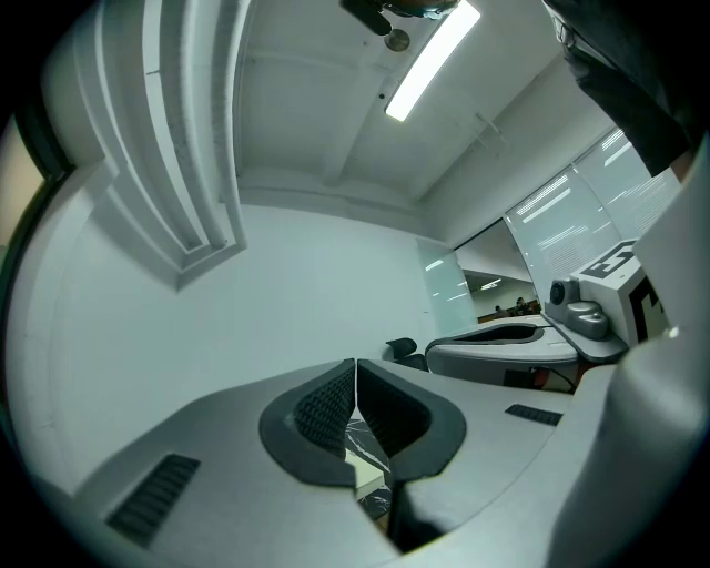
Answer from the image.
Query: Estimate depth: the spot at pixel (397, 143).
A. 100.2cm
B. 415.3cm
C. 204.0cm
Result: C
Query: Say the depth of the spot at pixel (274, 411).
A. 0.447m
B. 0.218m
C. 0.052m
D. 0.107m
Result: C
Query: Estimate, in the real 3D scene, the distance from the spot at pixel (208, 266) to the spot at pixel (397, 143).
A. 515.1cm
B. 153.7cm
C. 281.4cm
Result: C
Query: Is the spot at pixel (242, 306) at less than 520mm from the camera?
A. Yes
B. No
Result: B
